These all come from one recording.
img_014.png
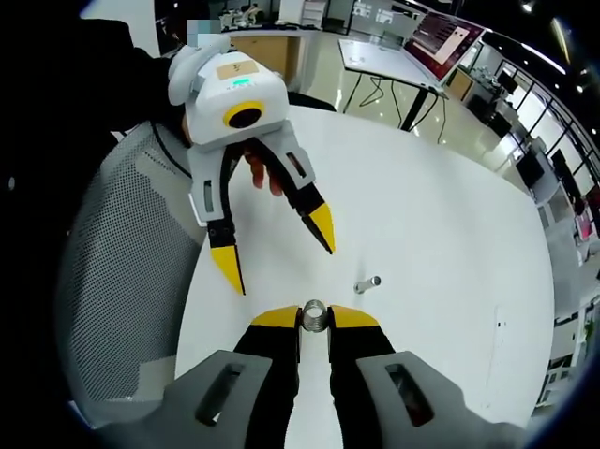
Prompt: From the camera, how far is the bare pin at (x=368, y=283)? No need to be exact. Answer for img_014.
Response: Approximately 22 cm

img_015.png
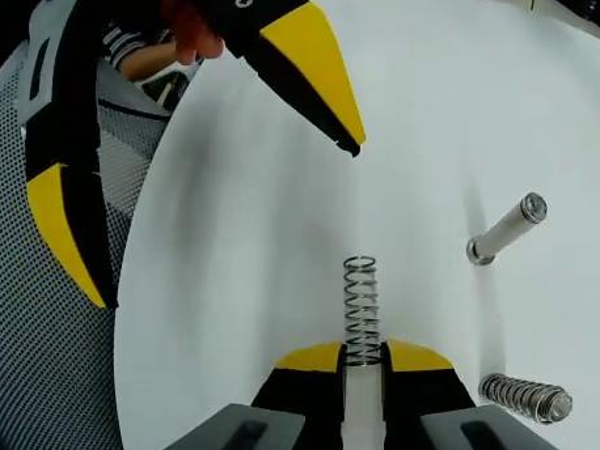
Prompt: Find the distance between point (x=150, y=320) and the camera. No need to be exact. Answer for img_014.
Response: Approximately 18 cm

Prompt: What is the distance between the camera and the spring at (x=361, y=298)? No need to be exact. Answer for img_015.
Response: Approximately 13 cm

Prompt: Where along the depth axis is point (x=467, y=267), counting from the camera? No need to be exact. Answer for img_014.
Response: Approximately 28 cm

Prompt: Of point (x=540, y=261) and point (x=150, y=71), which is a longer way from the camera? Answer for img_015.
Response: Point (x=150, y=71)

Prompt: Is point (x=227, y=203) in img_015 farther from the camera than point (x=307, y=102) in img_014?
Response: No

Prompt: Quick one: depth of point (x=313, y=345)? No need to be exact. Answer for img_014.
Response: Approximately 21 cm

